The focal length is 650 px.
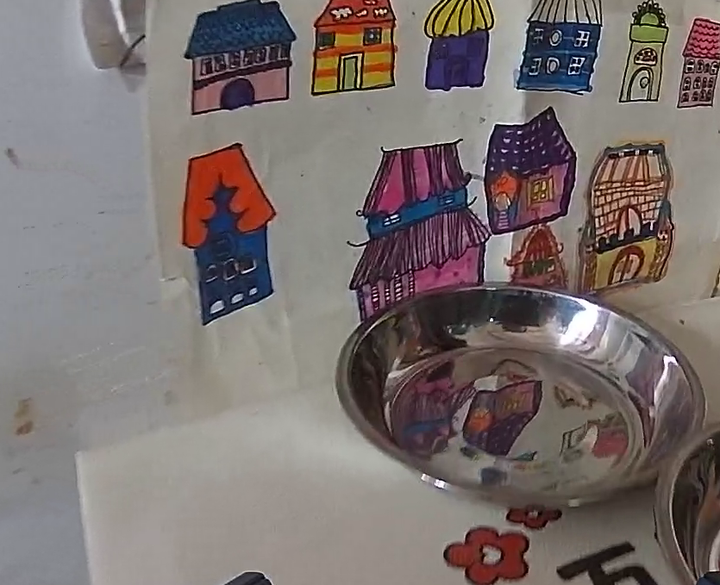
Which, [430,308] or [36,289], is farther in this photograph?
[430,308]

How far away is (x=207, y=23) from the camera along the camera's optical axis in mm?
261

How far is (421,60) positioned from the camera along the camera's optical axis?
30.2 centimetres

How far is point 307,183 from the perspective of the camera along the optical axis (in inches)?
11.98

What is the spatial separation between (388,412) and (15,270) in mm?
185

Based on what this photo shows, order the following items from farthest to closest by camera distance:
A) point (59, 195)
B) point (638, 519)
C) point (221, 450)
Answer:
point (221, 450) > point (59, 195) > point (638, 519)

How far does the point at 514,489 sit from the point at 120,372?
0.191 m

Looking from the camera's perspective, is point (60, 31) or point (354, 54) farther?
point (354, 54)

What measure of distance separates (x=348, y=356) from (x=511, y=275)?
0.119 meters

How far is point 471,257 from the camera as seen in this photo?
13.78 inches

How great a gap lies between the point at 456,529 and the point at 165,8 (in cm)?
24.9

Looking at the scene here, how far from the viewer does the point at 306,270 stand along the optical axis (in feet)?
1.044

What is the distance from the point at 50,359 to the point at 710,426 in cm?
29.5

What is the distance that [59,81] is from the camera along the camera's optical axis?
0.246 meters

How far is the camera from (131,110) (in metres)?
0.263

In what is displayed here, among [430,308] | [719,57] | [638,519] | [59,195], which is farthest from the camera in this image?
[719,57]

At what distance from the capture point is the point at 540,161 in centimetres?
34.4

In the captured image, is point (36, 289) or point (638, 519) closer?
point (638, 519)

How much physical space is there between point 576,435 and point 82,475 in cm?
23.2

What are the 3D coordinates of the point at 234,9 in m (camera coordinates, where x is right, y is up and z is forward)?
(-0.059, 0.126, 0.263)

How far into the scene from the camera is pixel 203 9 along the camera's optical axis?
0.847 ft

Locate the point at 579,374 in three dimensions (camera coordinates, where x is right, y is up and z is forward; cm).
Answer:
(11.0, -4.0, 31.1)

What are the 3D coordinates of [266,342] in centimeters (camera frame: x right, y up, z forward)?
(-4.7, -2.4, 32.2)
